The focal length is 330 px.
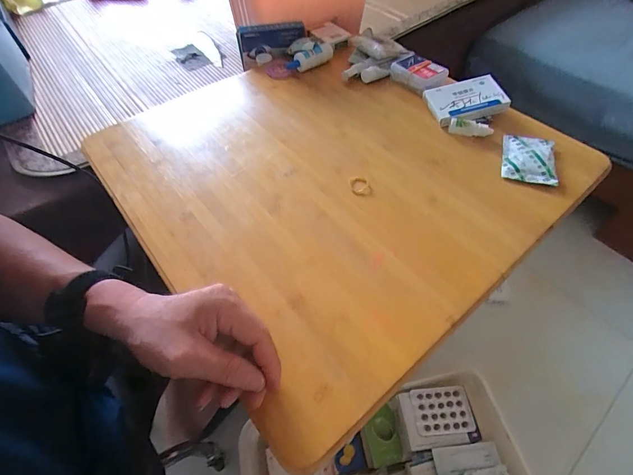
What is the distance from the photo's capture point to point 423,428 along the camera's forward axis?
45.1 cm

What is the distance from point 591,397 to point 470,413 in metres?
0.58

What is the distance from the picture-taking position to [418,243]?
39.7 cm

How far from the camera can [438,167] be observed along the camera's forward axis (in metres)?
0.47

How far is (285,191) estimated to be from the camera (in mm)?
450

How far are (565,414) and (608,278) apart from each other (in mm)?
392

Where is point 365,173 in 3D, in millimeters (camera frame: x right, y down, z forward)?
(69, -91, 472)

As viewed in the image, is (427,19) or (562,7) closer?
(427,19)

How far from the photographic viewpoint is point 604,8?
1000mm

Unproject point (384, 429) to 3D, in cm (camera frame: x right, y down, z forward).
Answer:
(10.3, 28.9, 49.7)

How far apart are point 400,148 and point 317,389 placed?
357 millimetres

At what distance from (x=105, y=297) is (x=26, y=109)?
2.022 ft

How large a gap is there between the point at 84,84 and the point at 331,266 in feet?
2.49

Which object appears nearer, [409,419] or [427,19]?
[409,419]

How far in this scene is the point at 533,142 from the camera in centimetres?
49.4

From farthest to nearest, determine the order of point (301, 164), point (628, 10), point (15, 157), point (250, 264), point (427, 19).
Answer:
point (628, 10)
point (427, 19)
point (15, 157)
point (301, 164)
point (250, 264)

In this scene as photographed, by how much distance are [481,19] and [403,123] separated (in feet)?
2.23

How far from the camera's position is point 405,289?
1.191 ft

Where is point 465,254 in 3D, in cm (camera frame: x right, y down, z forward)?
(17.6, 2.0, 39.0)

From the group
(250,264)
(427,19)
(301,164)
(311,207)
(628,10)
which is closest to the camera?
(250,264)

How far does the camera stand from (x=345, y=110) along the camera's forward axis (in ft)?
1.83

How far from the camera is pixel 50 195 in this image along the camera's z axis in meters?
0.53
